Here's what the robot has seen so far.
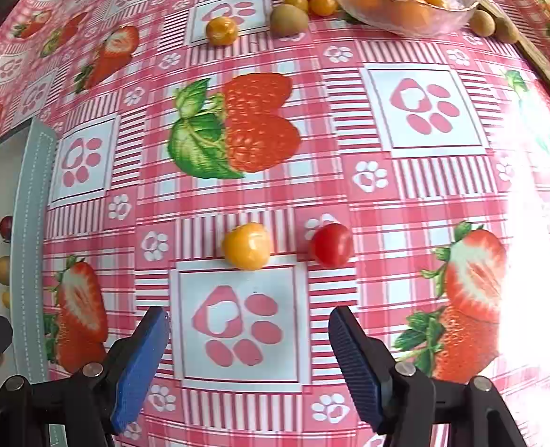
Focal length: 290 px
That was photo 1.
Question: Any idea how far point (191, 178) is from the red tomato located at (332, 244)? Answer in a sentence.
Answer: They're about 9.1 centimeters apart.

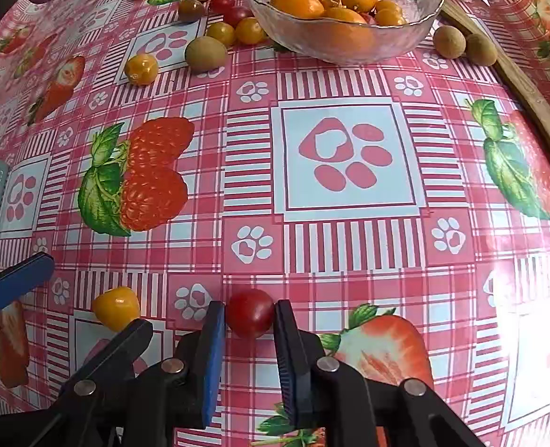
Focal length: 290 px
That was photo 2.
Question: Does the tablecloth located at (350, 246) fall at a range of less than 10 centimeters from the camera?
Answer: no

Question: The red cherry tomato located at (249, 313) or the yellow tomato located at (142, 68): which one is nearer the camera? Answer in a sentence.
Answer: The closer one is the red cherry tomato.

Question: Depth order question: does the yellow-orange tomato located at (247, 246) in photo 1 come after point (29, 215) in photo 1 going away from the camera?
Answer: no

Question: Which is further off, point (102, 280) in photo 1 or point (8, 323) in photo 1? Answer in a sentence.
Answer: Point (102, 280) in photo 1 is deeper.

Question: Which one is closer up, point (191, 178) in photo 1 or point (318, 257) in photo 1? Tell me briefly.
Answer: Closer: point (318, 257) in photo 1

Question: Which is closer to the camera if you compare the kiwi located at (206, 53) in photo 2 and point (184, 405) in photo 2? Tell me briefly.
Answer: Closer: point (184, 405) in photo 2

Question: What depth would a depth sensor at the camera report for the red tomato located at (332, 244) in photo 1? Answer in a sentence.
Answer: Its depth is about 13.0 centimeters.

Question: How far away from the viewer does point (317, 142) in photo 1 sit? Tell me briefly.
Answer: Approximately 16.0 centimeters.

